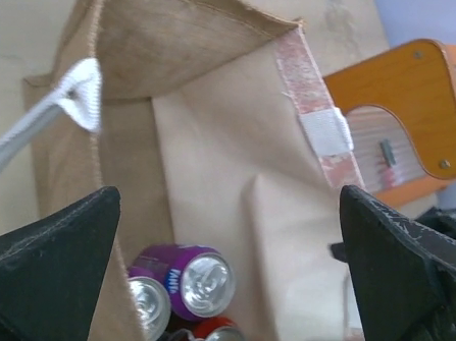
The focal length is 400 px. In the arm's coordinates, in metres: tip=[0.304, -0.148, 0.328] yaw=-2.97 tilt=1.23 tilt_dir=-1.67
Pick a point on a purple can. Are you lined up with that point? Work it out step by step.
Purple can: at (197, 277)
Where the gripper would land if lowered vertically: (53, 231)
Error right in the image: about 0.102 m
Error up in the image: about -0.041 m
Image right, in the arm's axes = (cos(yaw), sin(yaw)) = (cos(-2.97), sin(-2.97)) = (-0.985, -0.171)
Image up, in the arm's axes = (-sin(yaw), cos(yaw)) = (0.171, -0.985)
Move = error right * image right + error up * image up = 0.102 * (-0.985, -0.171) + (-0.041) * (0.171, -0.985) = (-0.107, 0.023) m
Goal = tip + move = (0.304, -0.148) + (-0.107, 0.023) = (0.197, -0.125) m
Distance to move = sqrt((-0.107)^2 + 0.023^2) = 0.109 m
Lined up (within 0.02 m)? 0.109 >= 0.02, so no
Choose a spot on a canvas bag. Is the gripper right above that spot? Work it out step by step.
Canvas bag: at (221, 145)
Where the gripper would land if lowered vertically: (53, 231)
Error right in the image: about 0.128 m
Error up in the image: about 0.084 m
Image right, in the arm's axes = (cos(yaw), sin(yaw)) = (cos(-2.97), sin(-2.97)) = (-0.985, -0.171)
Image up, in the arm's axes = (-sin(yaw), cos(yaw)) = (0.171, -0.985)
Move = error right * image right + error up * image up = 0.128 * (-0.985, -0.171) + 0.084 * (0.171, -0.985) = (-0.112, -0.105) m
Goal = tip + move = (0.304, -0.148) + (-0.112, -0.105) = (0.192, -0.253) m
Distance to move = sqrt((-0.112)^2 + (-0.105)^2) = 0.154 m
Lined up (within 0.02 m)? 0.154 >= 0.02, so no
